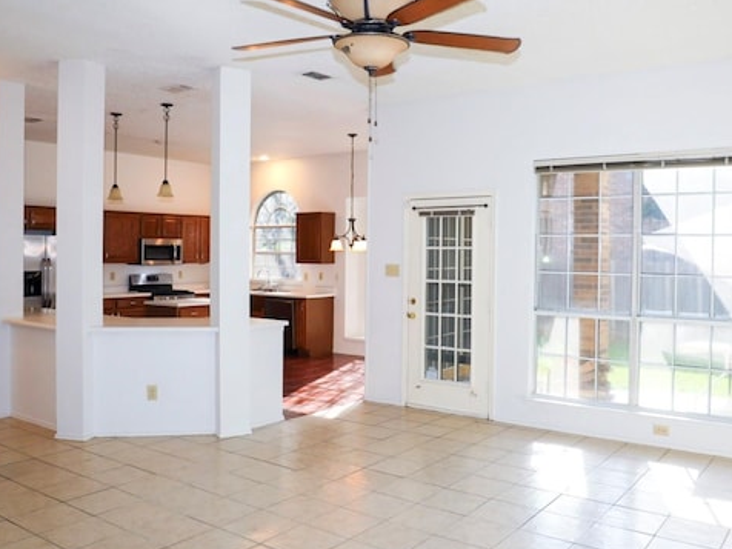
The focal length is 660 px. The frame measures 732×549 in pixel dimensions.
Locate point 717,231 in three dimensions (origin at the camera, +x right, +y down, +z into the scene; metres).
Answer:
(2.58, -0.32, 4.70)

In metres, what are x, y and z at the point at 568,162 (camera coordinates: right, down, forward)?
(1.65, -0.91, 5.26)

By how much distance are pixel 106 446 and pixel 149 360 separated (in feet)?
2.25

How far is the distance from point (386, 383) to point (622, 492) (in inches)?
108

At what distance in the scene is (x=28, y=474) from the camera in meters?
4.40

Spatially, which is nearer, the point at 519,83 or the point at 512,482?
the point at 512,482

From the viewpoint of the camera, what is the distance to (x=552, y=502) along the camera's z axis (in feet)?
12.7

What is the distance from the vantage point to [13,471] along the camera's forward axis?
446 cm

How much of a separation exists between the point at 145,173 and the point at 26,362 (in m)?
4.59

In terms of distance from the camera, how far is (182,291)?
9622 millimetres

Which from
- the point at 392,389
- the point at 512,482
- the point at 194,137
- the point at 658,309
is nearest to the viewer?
the point at 512,482

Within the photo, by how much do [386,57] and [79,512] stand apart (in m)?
2.95

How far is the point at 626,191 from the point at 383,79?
6.97ft

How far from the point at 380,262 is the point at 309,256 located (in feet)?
9.97

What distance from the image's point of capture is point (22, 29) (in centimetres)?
433

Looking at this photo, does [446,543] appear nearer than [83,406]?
Yes

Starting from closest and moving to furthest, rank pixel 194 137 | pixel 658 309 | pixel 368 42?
1. pixel 368 42
2. pixel 658 309
3. pixel 194 137

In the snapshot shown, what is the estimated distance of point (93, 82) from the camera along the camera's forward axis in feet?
16.6

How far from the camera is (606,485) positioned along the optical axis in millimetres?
4142

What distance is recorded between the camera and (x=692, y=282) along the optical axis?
4.82m

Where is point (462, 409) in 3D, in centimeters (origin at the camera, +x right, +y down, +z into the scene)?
(86, 121, 589)

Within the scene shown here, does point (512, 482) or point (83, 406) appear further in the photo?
point (83, 406)

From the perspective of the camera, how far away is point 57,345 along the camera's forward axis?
5.19 m
